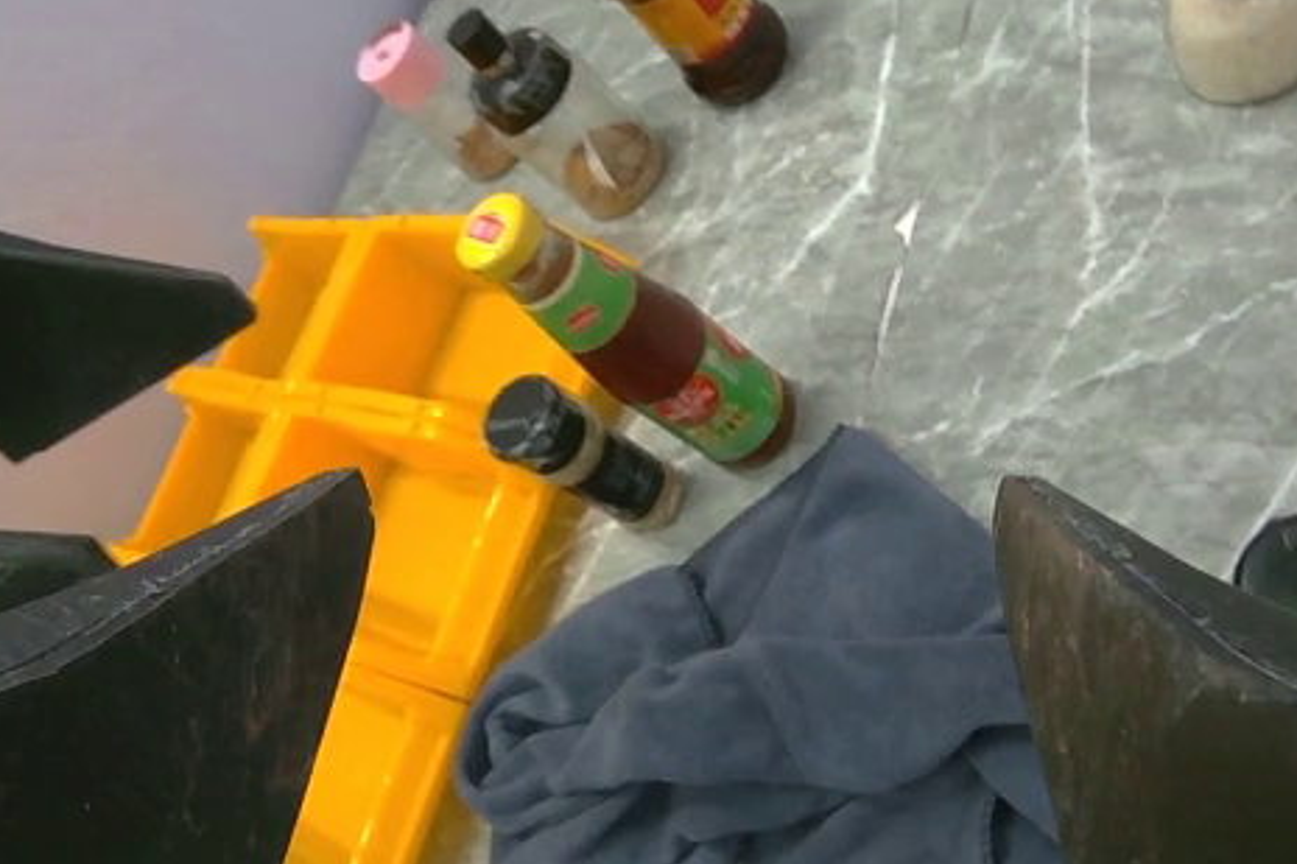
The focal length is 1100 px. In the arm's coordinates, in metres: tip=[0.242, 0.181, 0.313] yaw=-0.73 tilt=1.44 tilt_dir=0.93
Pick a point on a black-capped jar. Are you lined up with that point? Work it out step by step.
Black-capped jar: at (540, 429)
Where the gripper would land if lowered vertically: (1213, 808)
Error right in the picture ≈ -0.212 m
Error up in the picture ≈ 0.155 m
Picture right, in the arm's axes = (cos(yaw), sin(yaw)) = (cos(-0.73), sin(-0.73)) = (0.745, -0.667)
Picture up, in the arm's axes = (-sin(yaw), cos(yaw)) = (0.667, 0.745)
Move = error right × picture right + error up × picture up = -0.212 × (0.745, -0.667) + 0.155 × (0.667, 0.745) = (-0.055, 0.257) m
Target = tip + move = (0.242, 0.181) + (-0.055, 0.257) = (0.187, 0.438) m
Distance to move = √((-0.055)² + 0.257²) = 0.263 m
Lined up (within 0.02 m)? 0.263 ≥ 0.02, so no
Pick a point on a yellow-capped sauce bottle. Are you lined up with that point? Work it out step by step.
Yellow-capped sauce bottle: at (666, 359)
Where the gripper would land if lowered vertically: (1213, 808)
Error right in the picture ≈ -0.153 m
Error up in the picture ≈ 0.173 m
Picture right, in the arm's axes = (cos(yaw), sin(yaw)) = (cos(-0.73), sin(-0.73)) = (0.745, -0.667)
Picture up, in the arm's axes = (-sin(yaw), cos(yaw)) = (0.667, 0.745)
Move = error right × picture right + error up × picture up = -0.153 × (0.745, -0.667) + 0.173 × (0.667, 0.745) = (0.001, 0.231) m
Target = tip + move = (0.242, 0.181) + (0.001, 0.231) = (0.243, 0.412) m
Distance to move = √(0.001² + 0.231²) = 0.231 m
Lined up (within 0.02 m)? 0.231 ≥ 0.02, so no
